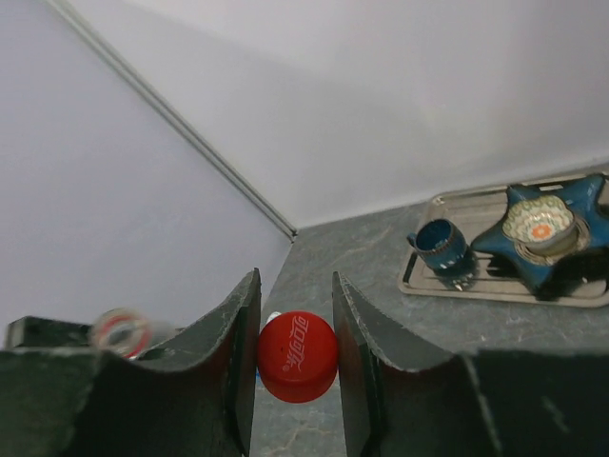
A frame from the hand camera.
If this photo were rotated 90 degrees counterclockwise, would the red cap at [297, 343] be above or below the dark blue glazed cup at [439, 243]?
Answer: Below
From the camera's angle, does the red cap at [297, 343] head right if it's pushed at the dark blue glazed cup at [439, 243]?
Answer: Yes
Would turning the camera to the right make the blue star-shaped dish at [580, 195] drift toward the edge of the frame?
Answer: No
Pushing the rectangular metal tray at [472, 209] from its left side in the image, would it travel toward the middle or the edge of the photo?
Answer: The edge
